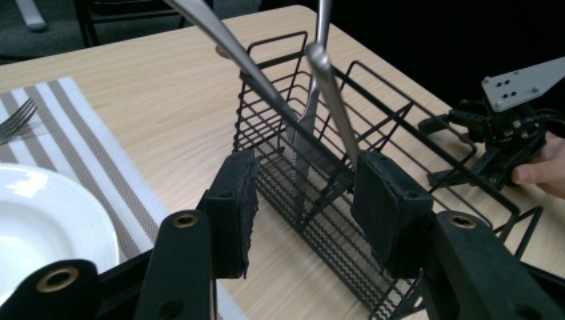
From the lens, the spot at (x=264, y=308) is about 23.9 cm away.
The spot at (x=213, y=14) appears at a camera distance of 18.9 cm.
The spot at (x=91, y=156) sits 29.1 cm from the camera.
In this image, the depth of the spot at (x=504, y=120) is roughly 30.4 cm.
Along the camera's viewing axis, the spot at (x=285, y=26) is 53.7 cm out.
